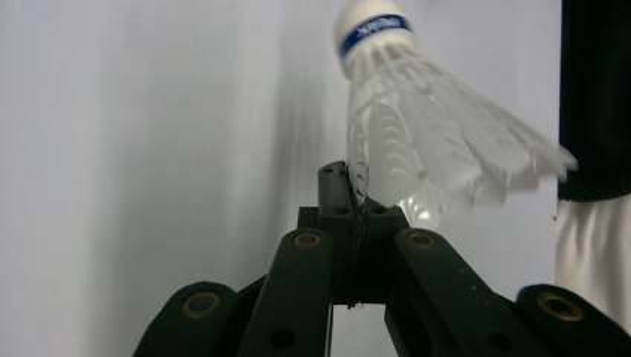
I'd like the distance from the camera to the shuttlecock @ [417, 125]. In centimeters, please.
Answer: 8.6
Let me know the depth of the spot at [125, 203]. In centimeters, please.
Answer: 17.2
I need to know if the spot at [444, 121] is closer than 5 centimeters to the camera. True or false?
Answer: false
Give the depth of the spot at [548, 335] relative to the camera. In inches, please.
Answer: 2.0
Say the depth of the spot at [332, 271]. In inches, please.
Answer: 2.6
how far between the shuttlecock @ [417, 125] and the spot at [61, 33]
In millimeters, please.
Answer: 196
